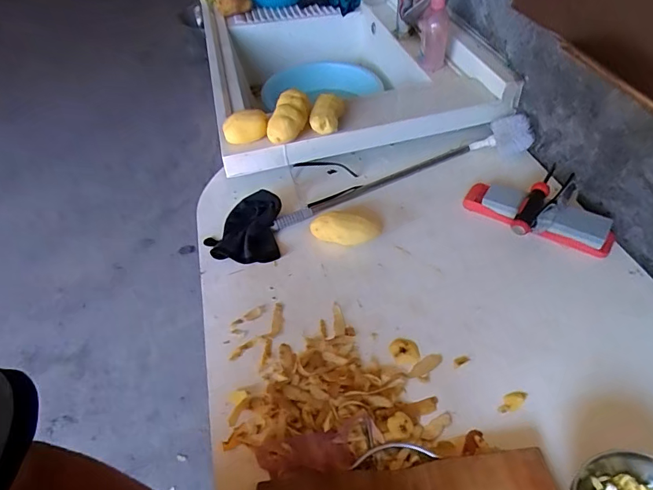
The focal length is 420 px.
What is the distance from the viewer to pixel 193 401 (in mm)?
1429

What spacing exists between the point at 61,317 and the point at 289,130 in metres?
1.451

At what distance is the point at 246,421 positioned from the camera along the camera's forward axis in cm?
56.0

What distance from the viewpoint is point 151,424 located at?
1.362m

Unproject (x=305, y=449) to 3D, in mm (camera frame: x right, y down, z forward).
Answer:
(-26, 254, 521)

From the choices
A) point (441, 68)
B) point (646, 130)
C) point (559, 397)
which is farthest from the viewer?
point (441, 68)

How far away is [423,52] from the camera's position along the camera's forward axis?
0.997 metres

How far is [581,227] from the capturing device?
2.287 feet

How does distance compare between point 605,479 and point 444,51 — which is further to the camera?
point 444,51

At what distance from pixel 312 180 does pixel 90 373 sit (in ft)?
3.952

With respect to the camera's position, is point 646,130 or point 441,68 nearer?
point 646,130

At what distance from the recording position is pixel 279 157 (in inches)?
33.31

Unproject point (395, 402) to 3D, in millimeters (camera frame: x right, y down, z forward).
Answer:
(91, 208, 554)

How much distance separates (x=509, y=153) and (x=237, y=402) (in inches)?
27.56

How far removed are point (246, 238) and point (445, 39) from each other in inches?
26.62

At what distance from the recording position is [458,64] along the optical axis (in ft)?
3.380

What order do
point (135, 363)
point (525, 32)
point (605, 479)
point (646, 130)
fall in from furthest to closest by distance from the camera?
point (135, 363), point (525, 32), point (646, 130), point (605, 479)

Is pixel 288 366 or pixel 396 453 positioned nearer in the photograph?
pixel 396 453

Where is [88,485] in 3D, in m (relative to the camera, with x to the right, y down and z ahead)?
(-0.201, 0.203, 0.354)

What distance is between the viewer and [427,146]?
0.924 m

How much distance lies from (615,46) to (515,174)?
64.1 cm

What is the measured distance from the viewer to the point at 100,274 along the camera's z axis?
1.876m

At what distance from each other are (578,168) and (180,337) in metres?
1.409
